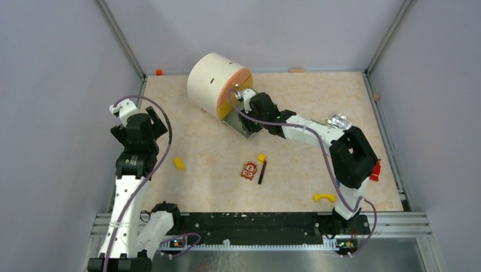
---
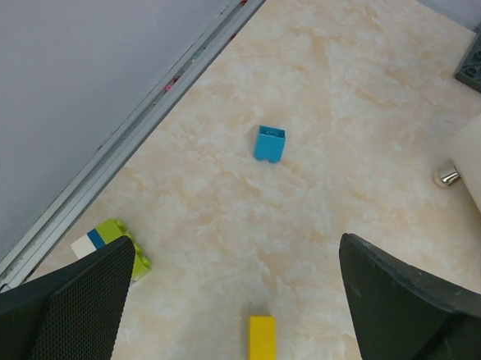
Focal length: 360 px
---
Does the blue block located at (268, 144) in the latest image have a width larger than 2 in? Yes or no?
no
